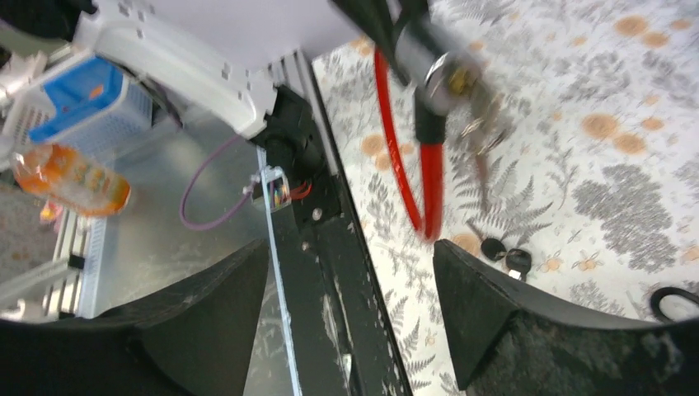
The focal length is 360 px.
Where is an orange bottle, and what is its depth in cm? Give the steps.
Pixel: (57, 175)
Edges: (59, 203), (80, 154)
Size in the image = √((80 − 59)² + (203 − 154)²) = 53 px
True size ≈ 9.1 cm
Depth = focal length × true size / size in the image = 360 × 9.1 / 53 = 61.8 cm
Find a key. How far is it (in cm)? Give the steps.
Pixel: (518, 259)
Edges: (506, 259), (530, 269)
Size in the image = √((530 − 506)² + (269 − 259)²) = 26 px
True size ≈ 2.8 cm
Depth = focal length × true size / size in the image = 360 × 2.8 / 26 = 38.8 cm
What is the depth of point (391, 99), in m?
0.588
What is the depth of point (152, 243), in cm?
61.1
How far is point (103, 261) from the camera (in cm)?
63.3
